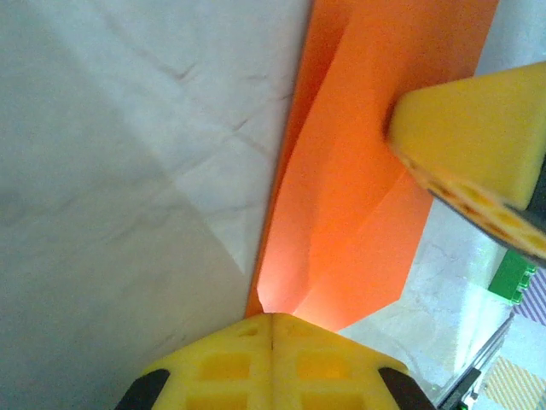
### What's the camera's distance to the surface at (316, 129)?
3.2 in

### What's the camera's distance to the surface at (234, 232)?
2.9 in

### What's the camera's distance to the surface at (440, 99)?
3.6 in

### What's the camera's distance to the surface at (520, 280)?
11.8 in

